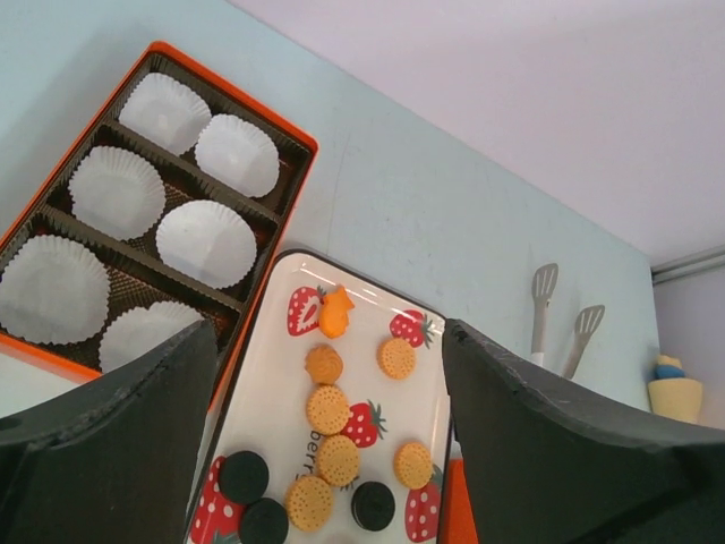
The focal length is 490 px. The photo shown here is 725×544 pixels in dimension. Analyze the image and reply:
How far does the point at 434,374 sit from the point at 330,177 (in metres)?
0.274

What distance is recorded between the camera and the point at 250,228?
1.663 feet

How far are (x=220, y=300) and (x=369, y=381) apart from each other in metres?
0.198

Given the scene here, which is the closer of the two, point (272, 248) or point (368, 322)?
point (272, 248)

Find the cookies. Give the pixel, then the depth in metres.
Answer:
(327, 408), 0.490 metres

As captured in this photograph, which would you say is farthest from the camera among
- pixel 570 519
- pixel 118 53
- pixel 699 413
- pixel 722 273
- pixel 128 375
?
pixel 722 273

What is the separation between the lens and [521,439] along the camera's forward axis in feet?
0.292

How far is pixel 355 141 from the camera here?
25.58 inches

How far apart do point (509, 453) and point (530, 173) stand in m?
0.783

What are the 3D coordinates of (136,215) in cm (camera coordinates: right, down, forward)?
(-22.0, -5.5, 46.0)

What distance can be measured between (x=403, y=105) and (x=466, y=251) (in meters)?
0.233

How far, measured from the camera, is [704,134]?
68.8 centimetres

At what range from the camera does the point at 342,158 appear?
629mm

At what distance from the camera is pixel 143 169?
46.2 cm

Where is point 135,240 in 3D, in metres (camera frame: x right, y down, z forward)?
(-0.216, -0.030, 0.450)

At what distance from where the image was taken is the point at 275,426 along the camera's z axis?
1.528 ft

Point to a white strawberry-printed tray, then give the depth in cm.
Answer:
(272, 380), 47.9 cm

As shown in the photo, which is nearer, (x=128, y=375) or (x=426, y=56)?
(x=128, y=375)

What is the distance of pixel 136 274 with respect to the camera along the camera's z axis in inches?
16.83
